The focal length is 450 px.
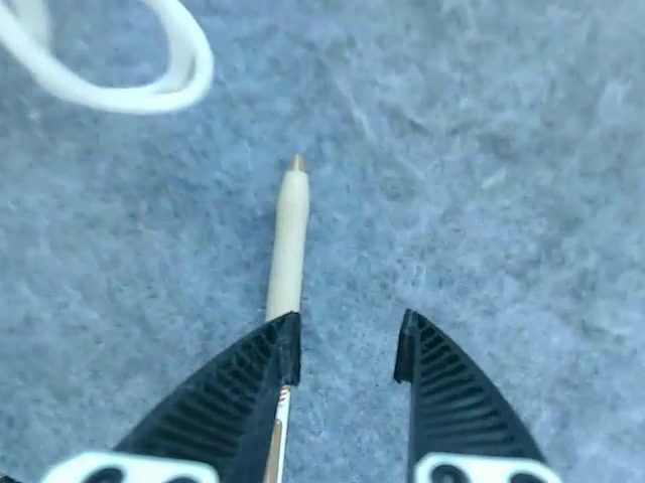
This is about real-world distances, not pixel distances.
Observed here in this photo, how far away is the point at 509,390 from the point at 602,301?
0.04 metres

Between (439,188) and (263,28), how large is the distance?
85 millimetres

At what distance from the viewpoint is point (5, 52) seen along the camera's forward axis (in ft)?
0.60

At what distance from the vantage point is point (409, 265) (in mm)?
151

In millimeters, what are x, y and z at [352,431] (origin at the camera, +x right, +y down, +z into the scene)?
(6, 64, 154)

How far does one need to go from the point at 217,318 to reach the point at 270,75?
8.9 cm

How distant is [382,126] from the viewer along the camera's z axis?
15.4 cm

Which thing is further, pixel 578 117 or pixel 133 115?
pixel 133 115

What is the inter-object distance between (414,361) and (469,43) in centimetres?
10.7

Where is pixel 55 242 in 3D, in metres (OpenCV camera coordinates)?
(-0.107, 0.000, 0.175)

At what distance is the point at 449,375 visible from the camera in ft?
0.33

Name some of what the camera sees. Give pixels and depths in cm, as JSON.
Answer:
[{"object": "slim cream pen", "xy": [287, 243], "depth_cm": 15.4}]

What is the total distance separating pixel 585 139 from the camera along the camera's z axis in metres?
0.14

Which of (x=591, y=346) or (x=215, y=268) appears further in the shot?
(x=215, y=268)

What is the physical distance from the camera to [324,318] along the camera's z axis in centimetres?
15.6

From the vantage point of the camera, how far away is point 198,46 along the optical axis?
16.7cm

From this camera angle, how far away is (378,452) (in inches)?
5.99

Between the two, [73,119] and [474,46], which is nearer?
[474,46]
